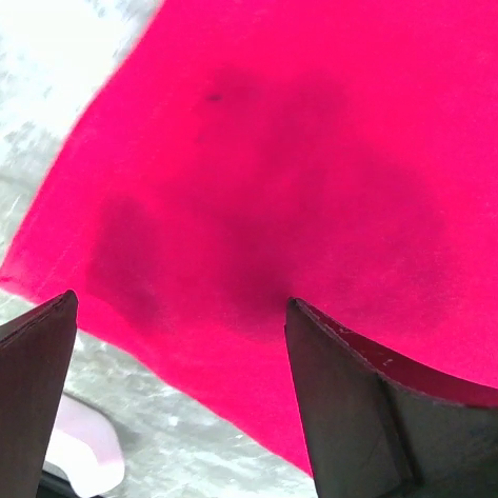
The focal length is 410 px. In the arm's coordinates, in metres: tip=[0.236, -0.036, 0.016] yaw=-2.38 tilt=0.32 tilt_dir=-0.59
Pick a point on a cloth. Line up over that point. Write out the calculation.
Cloth: at (327, 153)
Where the gripper would land: (182, 289)
Gap right in the image: about 0.045 m
Gap up in the image: about 0.056 m
Image right, in the arm's axes = (cos(yaw), sin(yaw)) = (cos(-2.38), sin(-2.38)) = (-0.724, -0.690)
Image up, in the arm's axes = (-sin(yaw), cos(yaw)) = (0.690, -0.724)
Move = gap right * image right + gap up * image up = 0.045 * (-0.724, -0.690) + 0.056 * (0.690, -0.724) = (0.006, -0.072) m
Goal = tip + move = (0.236, -0.036) + (0.006, -0.072) = (0.242, -0.108) m
Length of the move = sqrt(0.006^2 + (-0.072)^2) = 0.072 m
Lined up before moving (within 0.02 m)? 0.072 >= 0.02, so no
